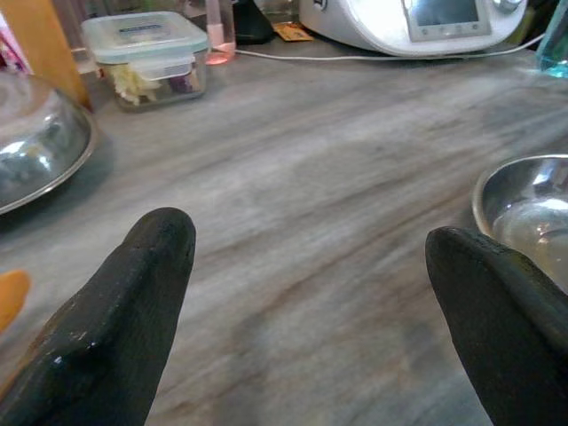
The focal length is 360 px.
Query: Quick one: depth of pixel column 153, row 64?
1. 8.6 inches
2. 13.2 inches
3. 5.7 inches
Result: 2. 13.2 inches
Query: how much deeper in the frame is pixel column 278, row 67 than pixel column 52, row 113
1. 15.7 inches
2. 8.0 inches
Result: 2. 8.0 inches
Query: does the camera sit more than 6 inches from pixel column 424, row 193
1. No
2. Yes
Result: 2. Yes
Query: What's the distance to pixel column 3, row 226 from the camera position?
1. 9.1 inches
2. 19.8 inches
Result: 1. 9.1 inches
